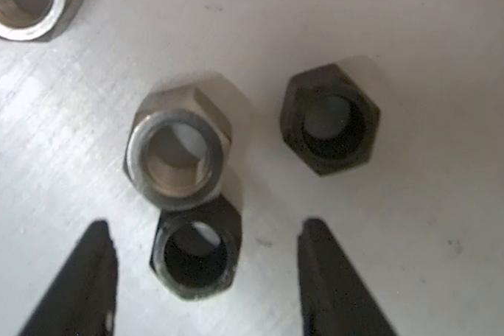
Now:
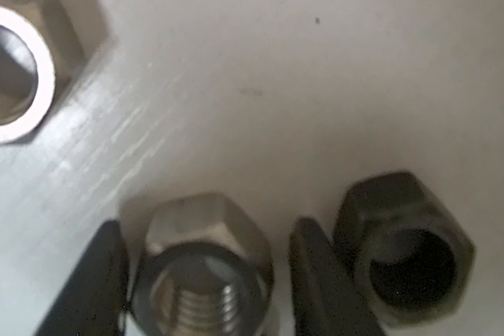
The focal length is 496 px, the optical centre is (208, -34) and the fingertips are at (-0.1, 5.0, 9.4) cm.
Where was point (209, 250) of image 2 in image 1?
[183, 120]
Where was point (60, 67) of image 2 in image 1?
out of view
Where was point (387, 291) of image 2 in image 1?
[319, 150]
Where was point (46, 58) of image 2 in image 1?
out of view
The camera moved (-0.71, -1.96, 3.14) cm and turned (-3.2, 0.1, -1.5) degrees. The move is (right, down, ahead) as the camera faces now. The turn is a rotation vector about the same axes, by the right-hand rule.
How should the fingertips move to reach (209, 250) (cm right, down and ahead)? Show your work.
In image 1: (183, 120)
Lens distortion: small
With the camera's turn undone = (183, 120) rotated by (3.2, -0.1, 1.5) degrees = (179, 89)
Shift in y = 89 - 250 = -161 px
Pixels from centre = 89 - (-34) = 123 px
Depth = (focal length × move down - pixels from centre × move ahead) / shift = (496 × (-1.96) - 123 × 3.14) / (-161) = (-972.16 - 386.22) / (-161) = -1358.38 / (-161) = 8.4 cm
Right of the camera ≈ 0.0 cm
Down from the camera ≈ 4.5 cm
Offset = (right, down, depth) - fingertips = (0.0, 4.5, 8.4) - (-0.1, 5.0, 9.4) = (0.1, -0.5, -1.0) cm
Between the fingers? yes
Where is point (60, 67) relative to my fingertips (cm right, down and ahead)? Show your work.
In image 1: out of view, so can't triangulate
Depth ≈ 8.2 cm
Right of the camera = (x - centre x) × depth / focal length = (60 - 208) × 8.2 / 496 = -2.4 cm
Down from the camera = (y - centre y) × depth / focal length = (67 - (-34)) × 8.2 / 496 = 1.7 cm
Offset = (right, down, depth) - fingertips = (-2.4, 1.7, 8.2) - (-0.1, 5.0, 9.4) = (-2.3, -3.3, -1.2) cm
Between the fingers? no
